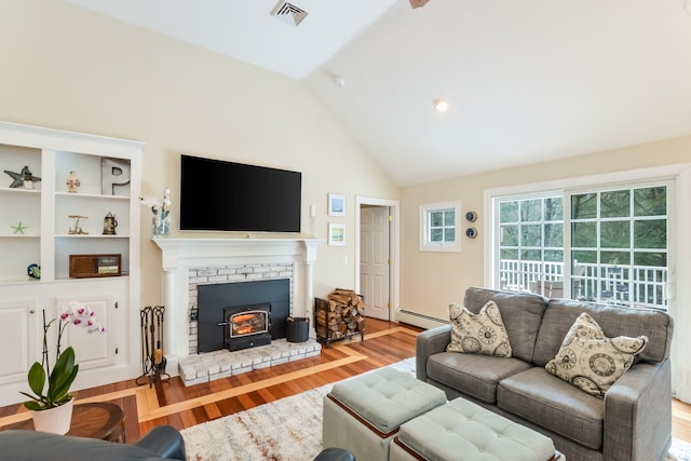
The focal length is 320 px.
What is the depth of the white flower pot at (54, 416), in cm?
140.6
